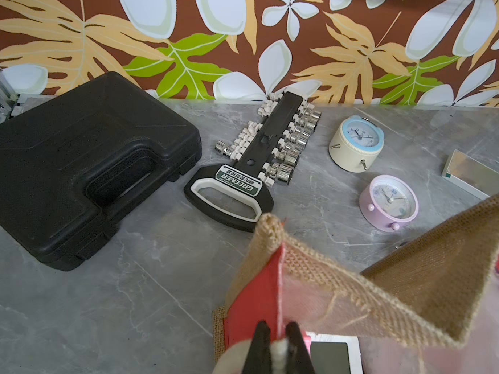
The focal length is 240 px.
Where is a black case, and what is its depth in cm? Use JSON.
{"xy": [58, 171], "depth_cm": 28.2}
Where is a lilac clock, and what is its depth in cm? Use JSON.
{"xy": [387, 198], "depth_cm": 40.2}
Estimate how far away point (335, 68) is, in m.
0.506
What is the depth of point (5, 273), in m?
0.280
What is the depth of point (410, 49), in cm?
50.1
